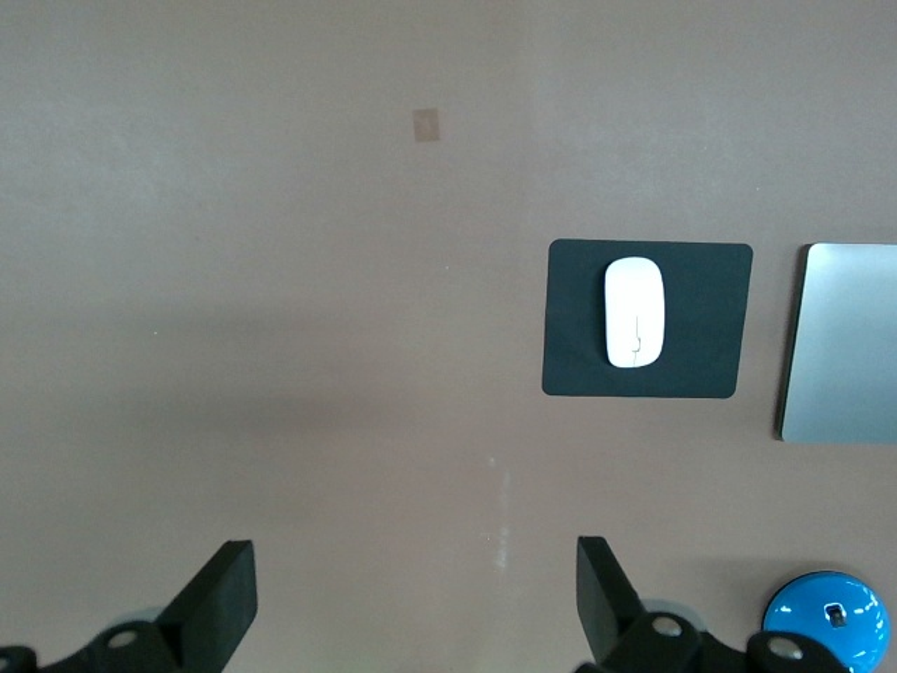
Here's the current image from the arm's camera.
Input: how far to the white mouse from the fingertips
a) 155.0 inches b) 74.3 inches c) 35.6 inches d) 17.0 inches
Output: d) 17.0 inches
